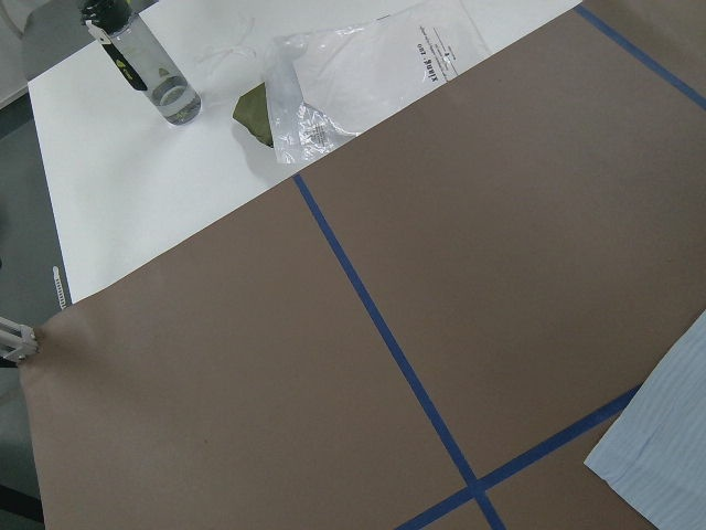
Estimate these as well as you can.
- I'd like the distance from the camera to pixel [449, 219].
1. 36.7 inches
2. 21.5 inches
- 2.
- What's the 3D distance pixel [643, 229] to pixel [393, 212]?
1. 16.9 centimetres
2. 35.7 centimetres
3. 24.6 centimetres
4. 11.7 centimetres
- 3.
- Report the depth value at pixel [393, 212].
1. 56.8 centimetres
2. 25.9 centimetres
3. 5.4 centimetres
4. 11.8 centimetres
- 1.
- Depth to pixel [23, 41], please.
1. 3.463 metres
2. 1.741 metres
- 2.
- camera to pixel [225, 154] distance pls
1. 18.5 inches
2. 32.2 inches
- 2.
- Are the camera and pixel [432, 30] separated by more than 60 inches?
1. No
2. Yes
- 1.
